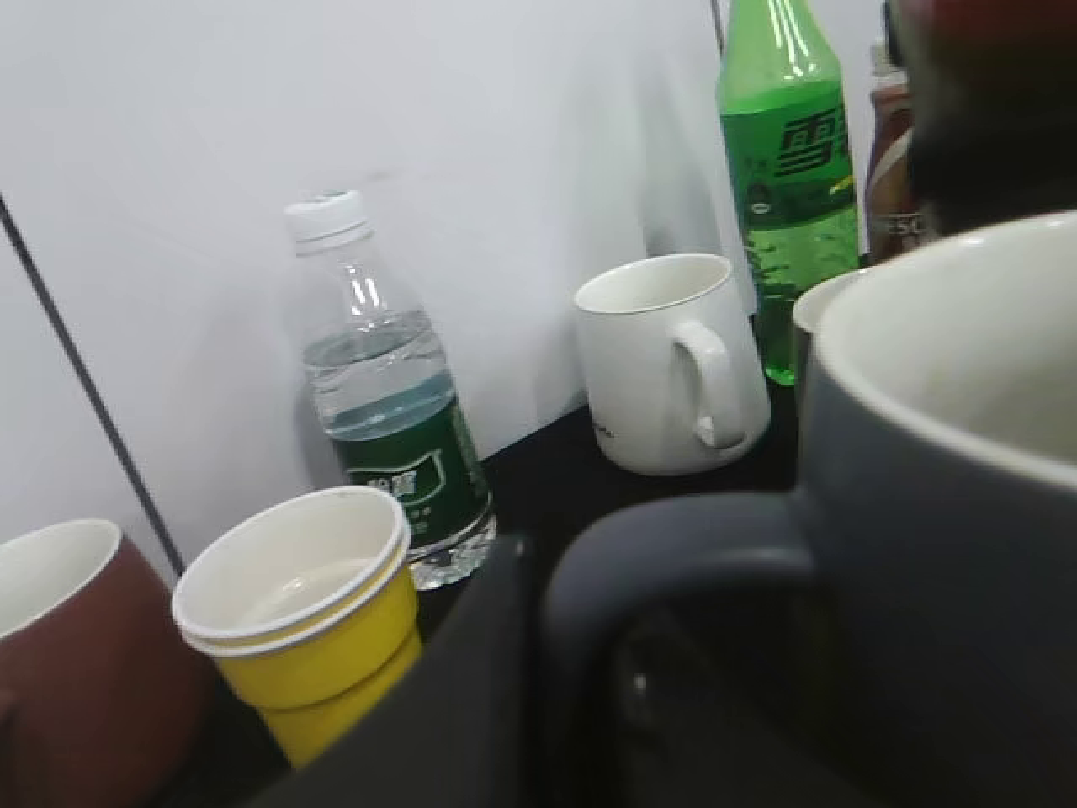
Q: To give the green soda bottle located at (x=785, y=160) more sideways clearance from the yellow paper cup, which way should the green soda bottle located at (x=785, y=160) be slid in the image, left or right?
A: right
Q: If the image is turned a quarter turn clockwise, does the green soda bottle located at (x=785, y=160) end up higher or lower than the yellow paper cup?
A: lower
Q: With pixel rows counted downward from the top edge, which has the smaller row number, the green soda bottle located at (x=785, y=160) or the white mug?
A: the green soda bottle
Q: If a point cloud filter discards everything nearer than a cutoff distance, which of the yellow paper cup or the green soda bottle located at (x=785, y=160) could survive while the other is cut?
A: the green soda bottle
